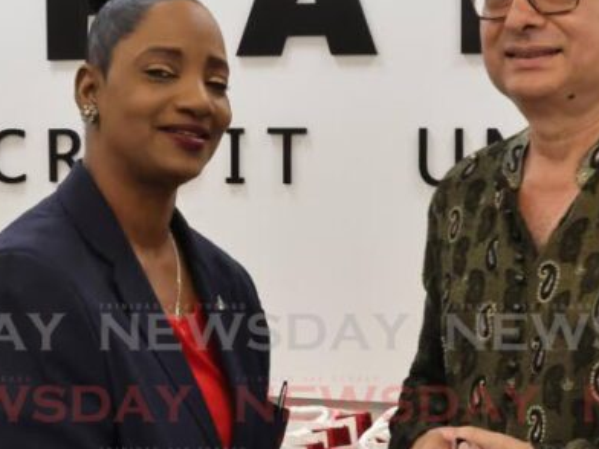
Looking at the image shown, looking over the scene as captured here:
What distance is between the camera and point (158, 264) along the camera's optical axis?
1534mm

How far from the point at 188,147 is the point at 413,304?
150 centimetres

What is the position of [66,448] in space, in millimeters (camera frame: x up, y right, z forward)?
(-253, -263, 1311)

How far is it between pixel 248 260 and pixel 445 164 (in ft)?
1.86

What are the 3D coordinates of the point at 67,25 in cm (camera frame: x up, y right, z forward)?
(51, -60, 303)

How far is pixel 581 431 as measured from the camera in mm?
1344

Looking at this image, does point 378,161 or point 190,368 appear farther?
point 378,161

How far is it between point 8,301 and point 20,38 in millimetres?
1900

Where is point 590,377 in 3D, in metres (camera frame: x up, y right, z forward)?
(-0.18, 0.34, 1.33)

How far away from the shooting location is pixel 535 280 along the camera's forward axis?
1378 mm

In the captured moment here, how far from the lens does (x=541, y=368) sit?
4.48ft

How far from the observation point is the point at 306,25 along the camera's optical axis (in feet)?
9.39

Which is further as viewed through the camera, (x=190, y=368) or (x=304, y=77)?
(x=304, y=77)

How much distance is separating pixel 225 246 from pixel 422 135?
1.93 ft

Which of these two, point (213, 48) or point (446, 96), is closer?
point (213, 48)

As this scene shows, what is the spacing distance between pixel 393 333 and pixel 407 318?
51 millimetres

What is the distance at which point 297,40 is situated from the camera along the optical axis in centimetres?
289

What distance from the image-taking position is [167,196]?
4.97 ft

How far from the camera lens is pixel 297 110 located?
2902mm

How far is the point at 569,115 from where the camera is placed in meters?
1.40

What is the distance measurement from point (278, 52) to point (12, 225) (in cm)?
156
